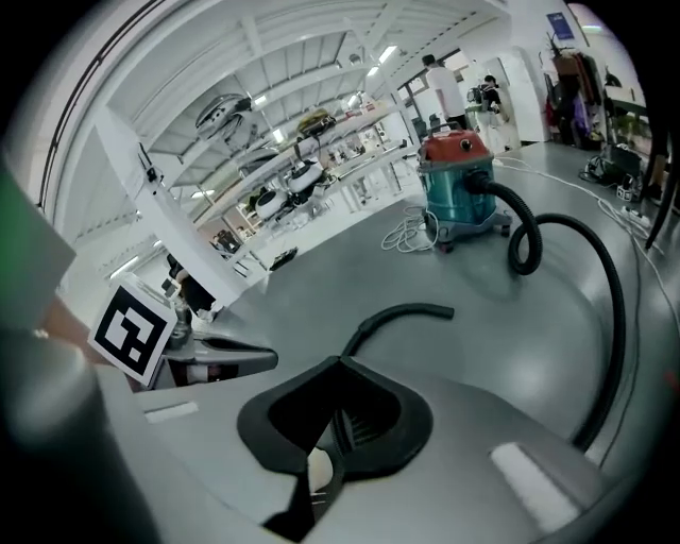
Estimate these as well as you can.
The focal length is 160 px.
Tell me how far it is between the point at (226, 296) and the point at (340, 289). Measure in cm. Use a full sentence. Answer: The 3D distance between the point at (226, 296) and the point at (340, 289) comes to 117.0 centimeters.
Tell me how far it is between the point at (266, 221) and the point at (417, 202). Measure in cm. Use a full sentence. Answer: The 3D distance between the point at (266, 221) and the point at (417, 202) comes to 119.5 centimeters.
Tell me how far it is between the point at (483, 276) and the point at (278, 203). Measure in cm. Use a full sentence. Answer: The 3D distance between the point at (483, 276) and the point at (278, 203) comes to 133.7 centimeters.
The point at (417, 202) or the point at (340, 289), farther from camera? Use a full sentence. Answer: Looking at the point at (417, 202) and the point at (340, 289), the one further back is the point at (417, 202).
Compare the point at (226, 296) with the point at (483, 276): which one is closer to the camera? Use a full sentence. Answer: Looking at the point at (226, 296) and the point at (483, 276), what sits nearer the lens is the point at (483, 276).
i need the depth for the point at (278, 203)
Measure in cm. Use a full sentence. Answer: The camera is separated from the point at (278, 203) by 116.0 centimeters.
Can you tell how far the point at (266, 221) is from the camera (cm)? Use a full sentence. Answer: The distance between the camera and the point at (266, 221) comes out to 121.1 centimeters.
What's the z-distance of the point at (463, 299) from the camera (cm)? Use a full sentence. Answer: In camera coordinates, the point at (463, 299) has a depth of 42.9 centimeters.
